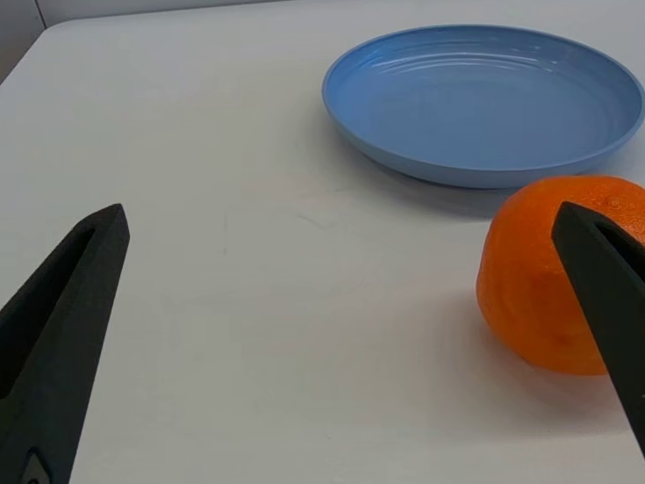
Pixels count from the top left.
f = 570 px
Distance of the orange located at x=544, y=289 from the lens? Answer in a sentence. The photo places the orange located at x=544, y=289 at a depth of 21.1 cm.
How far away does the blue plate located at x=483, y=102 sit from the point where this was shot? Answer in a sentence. The depth of the blue plate located at x=483, y=102 is 39.8 cm.
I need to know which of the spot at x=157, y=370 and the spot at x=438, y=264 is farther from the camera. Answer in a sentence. Given the spot at x=157, y=370 and the spot at x=438, y=264, the farther one from the lens is the spot at x=438, y=264.
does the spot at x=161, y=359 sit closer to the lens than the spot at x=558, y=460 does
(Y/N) N
